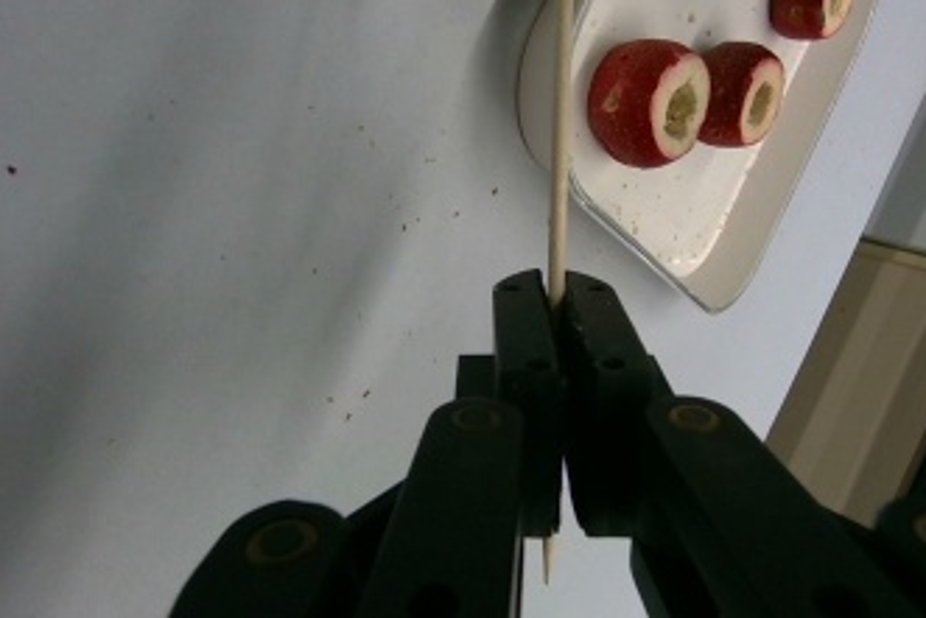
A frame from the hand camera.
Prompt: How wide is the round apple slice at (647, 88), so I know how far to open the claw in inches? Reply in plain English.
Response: Around 1.2 inches across.

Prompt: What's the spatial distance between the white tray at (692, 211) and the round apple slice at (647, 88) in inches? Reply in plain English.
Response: About 3.3 inches apart.

